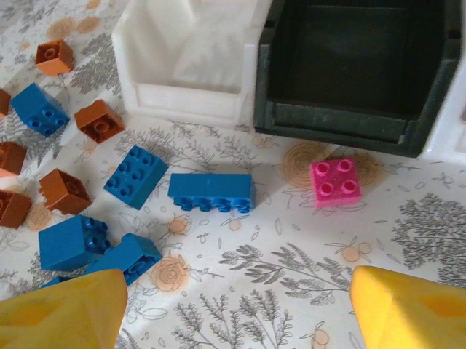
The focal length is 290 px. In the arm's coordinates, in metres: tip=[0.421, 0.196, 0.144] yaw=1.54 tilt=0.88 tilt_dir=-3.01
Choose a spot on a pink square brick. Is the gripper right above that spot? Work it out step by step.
Pink square brick: pixel (337, 187)
Spot straight below the gripper: (271, 292)
Gap right in the picture ~ 0.055 m
Gap up in the picture ~ 0.069 m
Picture right, in the arm's axes = (cos(yaw), sin(yaw)) = (cos(1.54), sin(1.54)) = (0.031, 1.000)
Picture up, in the arm's axes = (-sin(yaw), cos(yaw)) = (-1.000, 0.031)
Move = gap right * picture right + gap up * picture up = 0.055 * (0.031, 1.000) + 0.069 * (-1.000, 0.031) = (-0.067, 0.057) m
Goal = tip + move = (0.421, 0.196) + (-0.067, 0.057) = (0.354, 0.253) m
Length of the move = sqrt((-0.067)**2 + 0.057**2) = 0.088 m
Lined up (within 0.02 m)? 0.088 >= 0.02, so no
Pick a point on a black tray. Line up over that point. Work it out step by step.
Black tray: pixel (354, 73)
Spot straight below the gripper: (271, 292)
Gap right in the picture ~ 0.090 m
Gap up in the picture ~ 0.183 m
Picture right, in the arm's axes = (cos(yaw), sin(yaw)) = (cos(1.54), sin(1.54)) = (0.031, 1.000)
Picture up, in the arm's axes = (-sin(yaw), cos(yaw)) = (-1.000, 0.031)
Move = gap right * picture right + gap up * picture up = 0.090 * (0.031, 1.000) + 0.183 * (-1.000, 0.031) = (-0.180, 0.096) m
Goal = tip + move = (0.421, 0.196) + (-0.180, 0.096) = (0.241, 0.292) m
Length of the move = sqrt((-0.180)**2 + 0.096**2) = 0.204 m
Lined up to begin with (within 0.02 m)? 0.204 >= 0.02, so no
